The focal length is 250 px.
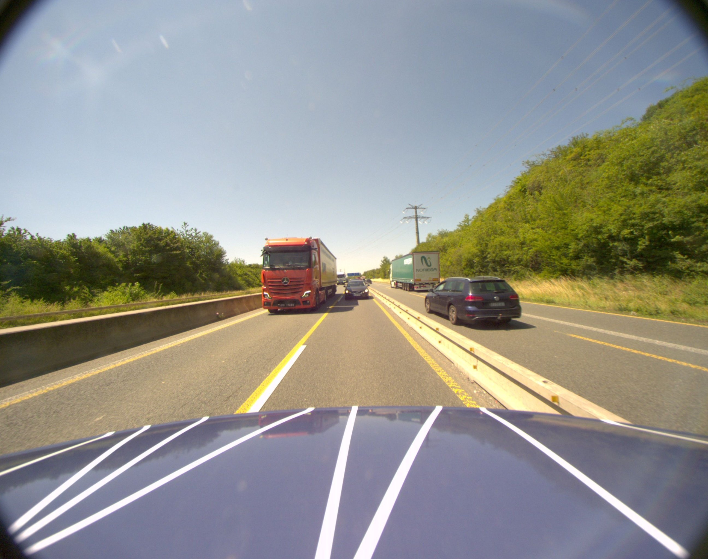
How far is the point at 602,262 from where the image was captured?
12783 millimetres

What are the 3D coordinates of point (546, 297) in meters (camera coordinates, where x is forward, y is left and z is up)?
(4.84, -3.72, -0.29)

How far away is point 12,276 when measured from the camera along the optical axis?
23.0 m

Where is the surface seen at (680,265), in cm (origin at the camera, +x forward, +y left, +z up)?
(973, -1270, 67)

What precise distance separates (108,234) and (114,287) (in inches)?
473

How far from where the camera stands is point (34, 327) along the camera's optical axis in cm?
1707

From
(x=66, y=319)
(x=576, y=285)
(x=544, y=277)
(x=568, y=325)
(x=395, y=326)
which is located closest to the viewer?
(x=568, y=325)

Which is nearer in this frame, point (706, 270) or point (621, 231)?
point (706, 270)

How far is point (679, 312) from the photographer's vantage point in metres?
7.62

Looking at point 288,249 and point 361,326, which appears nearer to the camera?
point 361,326

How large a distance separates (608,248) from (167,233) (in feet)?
179

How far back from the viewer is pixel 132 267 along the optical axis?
36321 millimetres

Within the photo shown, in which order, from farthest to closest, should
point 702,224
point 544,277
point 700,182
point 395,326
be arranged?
point 544,277
point 700,182
point 702,224
point 395,326

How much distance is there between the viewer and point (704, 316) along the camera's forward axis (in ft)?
23.3

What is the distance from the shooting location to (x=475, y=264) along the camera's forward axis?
25.6 m

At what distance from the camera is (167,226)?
142 feet

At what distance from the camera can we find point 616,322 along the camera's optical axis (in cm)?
773

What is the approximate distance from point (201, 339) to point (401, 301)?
12.3m

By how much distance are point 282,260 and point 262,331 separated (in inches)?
230

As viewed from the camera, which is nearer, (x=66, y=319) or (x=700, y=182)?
(x=700, y=182)

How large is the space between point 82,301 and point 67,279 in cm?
275

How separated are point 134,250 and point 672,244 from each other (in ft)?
173

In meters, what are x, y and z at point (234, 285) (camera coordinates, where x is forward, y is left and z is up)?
(56.79, 27.70, -0.73)
